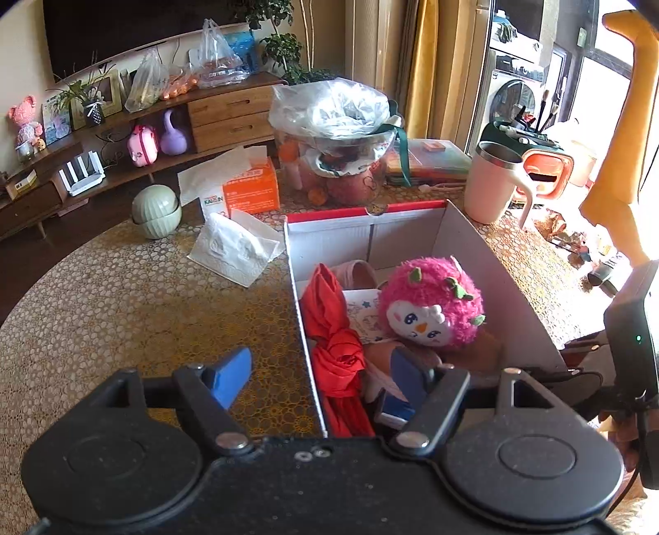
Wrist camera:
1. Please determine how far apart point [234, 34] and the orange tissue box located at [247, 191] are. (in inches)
57.0
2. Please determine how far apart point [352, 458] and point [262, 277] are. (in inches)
14.3
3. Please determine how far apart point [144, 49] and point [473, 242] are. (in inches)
69.7
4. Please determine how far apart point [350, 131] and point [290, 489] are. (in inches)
16.6
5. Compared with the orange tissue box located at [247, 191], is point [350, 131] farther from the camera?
No.
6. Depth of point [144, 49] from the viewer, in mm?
1052
